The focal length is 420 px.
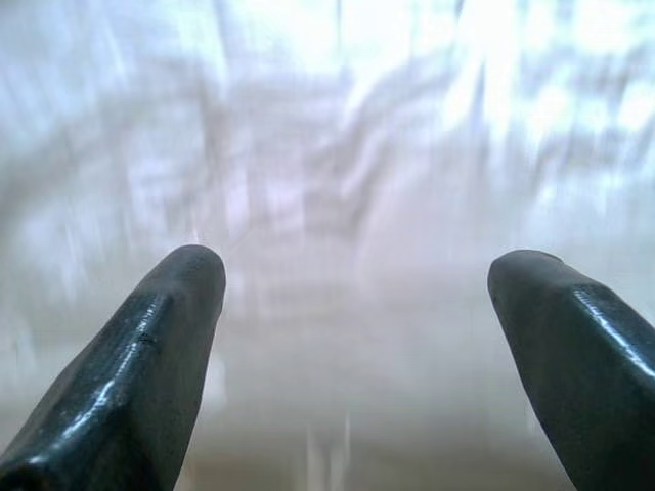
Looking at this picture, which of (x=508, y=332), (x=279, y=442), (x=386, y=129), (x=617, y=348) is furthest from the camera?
(x=386, y=129)

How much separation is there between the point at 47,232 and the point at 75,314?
7.2 centimetres

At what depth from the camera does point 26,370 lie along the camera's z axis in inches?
10.66

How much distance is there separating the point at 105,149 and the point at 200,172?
84mm

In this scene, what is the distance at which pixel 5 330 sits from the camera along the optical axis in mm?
280

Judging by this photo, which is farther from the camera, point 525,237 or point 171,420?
point 525,237

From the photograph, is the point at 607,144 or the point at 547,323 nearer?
the point at 547,323

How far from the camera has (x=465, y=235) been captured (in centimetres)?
33.3

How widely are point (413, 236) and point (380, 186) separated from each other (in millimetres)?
54

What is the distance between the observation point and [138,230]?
31.9 centimetres

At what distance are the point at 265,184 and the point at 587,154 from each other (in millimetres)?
299

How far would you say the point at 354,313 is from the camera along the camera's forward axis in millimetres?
301

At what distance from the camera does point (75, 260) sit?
305mm

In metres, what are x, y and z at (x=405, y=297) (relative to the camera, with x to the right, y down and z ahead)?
(0.060, 0.040, 0.308)

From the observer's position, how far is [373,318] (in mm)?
299

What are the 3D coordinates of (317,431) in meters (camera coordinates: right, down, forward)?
(-0.006, 0.124, 0.269)

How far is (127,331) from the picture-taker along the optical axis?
0.065 meters

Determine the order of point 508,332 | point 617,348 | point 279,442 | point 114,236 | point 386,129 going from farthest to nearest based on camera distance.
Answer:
point 386,129
point 114,236
point 279,442
point 508,332
point 617,348

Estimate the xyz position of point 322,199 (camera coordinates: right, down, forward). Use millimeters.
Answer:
(-3, -37, 341)

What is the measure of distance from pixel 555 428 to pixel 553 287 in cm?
2.6

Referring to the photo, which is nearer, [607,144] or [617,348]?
[617,348]

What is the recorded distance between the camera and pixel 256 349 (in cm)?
28.5

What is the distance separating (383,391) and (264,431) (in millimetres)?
83
